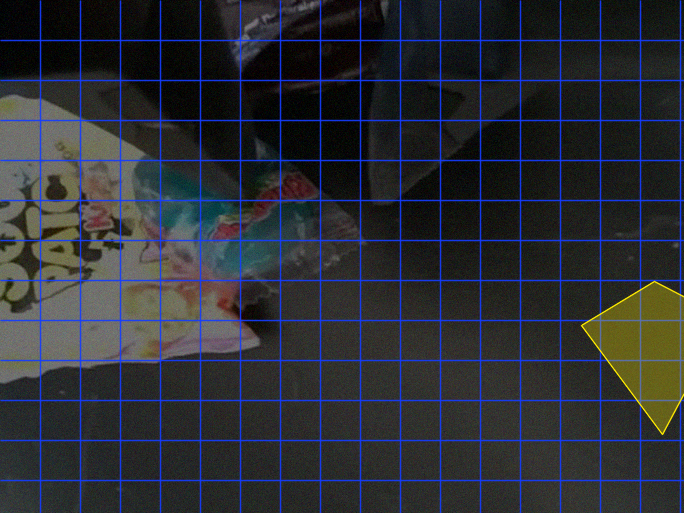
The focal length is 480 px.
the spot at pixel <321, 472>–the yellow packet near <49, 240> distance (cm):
8
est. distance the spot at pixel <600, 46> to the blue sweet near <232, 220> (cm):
8
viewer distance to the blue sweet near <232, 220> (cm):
10
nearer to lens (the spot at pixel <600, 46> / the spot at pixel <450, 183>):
spot at pixel <600, 46>
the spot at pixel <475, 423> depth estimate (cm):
10
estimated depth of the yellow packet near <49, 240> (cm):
11
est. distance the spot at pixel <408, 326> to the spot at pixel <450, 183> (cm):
3
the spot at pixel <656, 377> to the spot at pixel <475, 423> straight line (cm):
4
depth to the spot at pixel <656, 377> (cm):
9
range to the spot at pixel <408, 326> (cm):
10
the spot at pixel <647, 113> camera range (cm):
9
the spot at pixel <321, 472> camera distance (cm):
11
